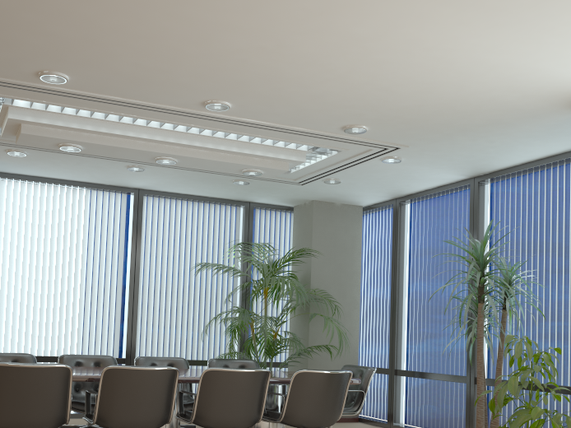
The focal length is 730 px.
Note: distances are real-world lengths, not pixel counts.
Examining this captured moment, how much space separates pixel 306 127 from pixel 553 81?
7.05ft

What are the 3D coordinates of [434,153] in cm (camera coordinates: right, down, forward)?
(150, -60, 750)

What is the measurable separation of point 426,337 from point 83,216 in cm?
470

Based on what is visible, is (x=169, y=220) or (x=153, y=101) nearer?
(x=153, y=101)

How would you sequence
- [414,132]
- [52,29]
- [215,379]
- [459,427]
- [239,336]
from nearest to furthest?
[52,29] < [215,379] < [414,132] < [459,427] < [239,336]

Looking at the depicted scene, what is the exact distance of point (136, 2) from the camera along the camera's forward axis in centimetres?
434

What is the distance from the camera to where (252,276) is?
10.4 metres

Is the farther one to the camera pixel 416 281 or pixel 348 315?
pixel 348 315

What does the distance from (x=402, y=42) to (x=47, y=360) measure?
6.22 m

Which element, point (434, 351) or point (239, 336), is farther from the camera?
point (239, 336)

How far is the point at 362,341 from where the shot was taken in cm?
1042

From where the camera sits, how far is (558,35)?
4.68m

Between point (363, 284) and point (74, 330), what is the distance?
4138mm

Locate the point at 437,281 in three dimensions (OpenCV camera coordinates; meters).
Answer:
(1.88, 0.84, 9.07)

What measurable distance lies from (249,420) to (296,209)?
4764 mm

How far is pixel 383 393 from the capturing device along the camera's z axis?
9789 mm

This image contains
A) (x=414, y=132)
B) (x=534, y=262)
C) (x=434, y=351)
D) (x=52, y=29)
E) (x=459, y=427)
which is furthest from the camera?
(x=434, y=351)

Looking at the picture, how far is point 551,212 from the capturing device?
24.6 ft

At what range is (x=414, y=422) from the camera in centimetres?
912

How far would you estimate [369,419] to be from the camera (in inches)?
386

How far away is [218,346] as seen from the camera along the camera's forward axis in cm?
1000

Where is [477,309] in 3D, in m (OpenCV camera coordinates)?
(1.86, 0.94, 7.11)

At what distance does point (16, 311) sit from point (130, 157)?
9.92 feet
